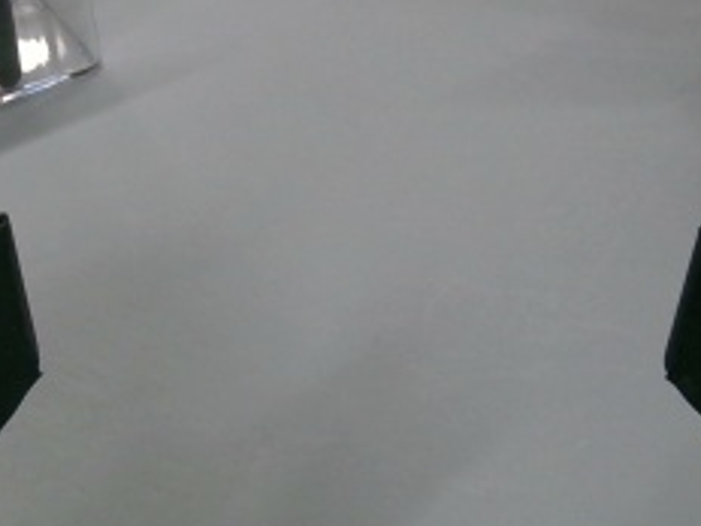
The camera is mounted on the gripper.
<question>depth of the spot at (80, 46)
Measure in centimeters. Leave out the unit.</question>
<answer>23.8</answer>
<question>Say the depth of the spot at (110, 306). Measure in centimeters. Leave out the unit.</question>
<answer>18.9</answer>
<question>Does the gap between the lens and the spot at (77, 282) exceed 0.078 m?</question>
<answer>yes</answer>
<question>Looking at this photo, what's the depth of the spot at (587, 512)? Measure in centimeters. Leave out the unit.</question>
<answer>17.3</answer>
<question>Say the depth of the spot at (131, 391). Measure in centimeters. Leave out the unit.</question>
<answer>17.4</answer>
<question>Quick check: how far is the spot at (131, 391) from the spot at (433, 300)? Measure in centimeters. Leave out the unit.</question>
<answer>9.5</answer>
